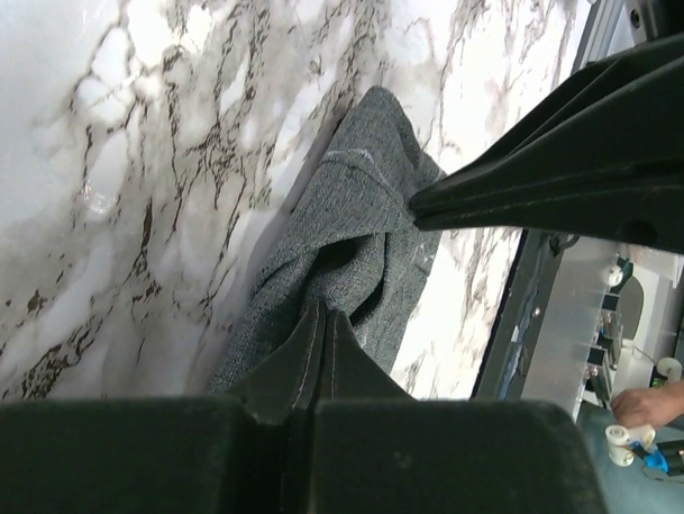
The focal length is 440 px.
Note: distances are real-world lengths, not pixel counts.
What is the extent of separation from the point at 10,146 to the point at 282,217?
0.084 meters

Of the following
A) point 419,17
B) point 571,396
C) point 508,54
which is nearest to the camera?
point 419,17

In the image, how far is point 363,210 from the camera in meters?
0.154

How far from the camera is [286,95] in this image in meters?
0.156

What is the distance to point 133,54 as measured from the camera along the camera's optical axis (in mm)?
114

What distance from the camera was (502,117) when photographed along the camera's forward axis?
0.313m

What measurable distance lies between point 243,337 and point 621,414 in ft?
3.014

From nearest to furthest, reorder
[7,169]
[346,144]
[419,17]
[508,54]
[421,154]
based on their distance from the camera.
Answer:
[7,169] < [346,144] < [421,154] < [419,17] < [508,54]

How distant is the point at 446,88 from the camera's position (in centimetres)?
24.4

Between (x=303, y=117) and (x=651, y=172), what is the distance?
0.366 feet

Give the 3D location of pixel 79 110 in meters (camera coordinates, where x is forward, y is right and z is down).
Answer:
(0.106, -0.063, -0.035)

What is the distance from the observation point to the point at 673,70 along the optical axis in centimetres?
8.6

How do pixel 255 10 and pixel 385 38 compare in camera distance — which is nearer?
pixel 255 10

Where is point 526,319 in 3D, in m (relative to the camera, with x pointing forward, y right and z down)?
(0.435, 0.185, 0.063)

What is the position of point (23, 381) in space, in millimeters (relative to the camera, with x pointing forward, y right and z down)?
(105, -76, 30)

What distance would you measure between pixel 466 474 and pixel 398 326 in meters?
0.166

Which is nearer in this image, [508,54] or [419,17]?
[419,17]

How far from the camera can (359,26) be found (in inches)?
7.09

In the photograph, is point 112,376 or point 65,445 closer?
point 65,445

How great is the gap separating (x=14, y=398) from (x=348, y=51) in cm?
15.9

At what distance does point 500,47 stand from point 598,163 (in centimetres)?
22.2

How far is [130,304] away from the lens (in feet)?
0.404

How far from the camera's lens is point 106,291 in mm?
118
